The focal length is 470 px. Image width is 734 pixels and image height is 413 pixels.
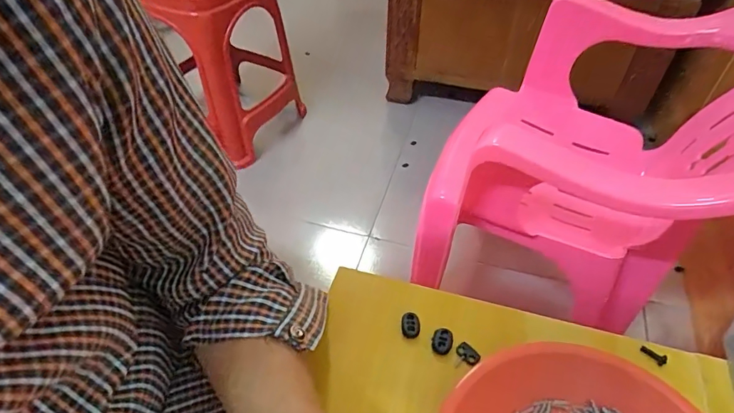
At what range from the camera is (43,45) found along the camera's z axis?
0.549 feet

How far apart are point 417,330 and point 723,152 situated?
1.811 ft

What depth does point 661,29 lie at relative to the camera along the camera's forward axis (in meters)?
0.754

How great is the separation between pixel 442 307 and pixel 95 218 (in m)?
0.270

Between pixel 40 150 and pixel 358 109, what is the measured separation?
1365 millimetres

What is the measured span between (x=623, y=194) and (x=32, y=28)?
0.532m

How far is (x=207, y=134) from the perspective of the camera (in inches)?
10.96

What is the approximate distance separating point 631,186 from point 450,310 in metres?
0.283

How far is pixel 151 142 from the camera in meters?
0.242

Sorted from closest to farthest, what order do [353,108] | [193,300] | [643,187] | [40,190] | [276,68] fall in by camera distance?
[40,190], [193,300], [643,187], [276,68], [353,108]

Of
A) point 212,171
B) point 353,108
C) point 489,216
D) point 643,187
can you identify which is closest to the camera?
point 212,171

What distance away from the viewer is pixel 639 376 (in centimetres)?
32.3

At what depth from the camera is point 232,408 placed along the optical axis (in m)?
0.287

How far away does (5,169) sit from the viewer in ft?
0.559

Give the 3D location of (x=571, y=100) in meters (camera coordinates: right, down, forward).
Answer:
(0.372, -0.193, 0.852)

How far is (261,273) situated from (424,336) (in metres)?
0.139

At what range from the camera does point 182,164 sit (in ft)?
0.879

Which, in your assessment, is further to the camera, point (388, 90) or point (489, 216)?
point (388, 90)

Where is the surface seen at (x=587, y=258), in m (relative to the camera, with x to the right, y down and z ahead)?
(0.316, 0.075, 0.670)

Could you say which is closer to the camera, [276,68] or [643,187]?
[643,187]

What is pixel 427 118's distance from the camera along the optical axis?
134.3 cm

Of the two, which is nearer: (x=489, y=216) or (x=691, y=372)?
(x=691, y=372)

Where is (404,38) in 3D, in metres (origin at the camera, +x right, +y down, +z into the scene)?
(0.097, -0.435, 1.207)
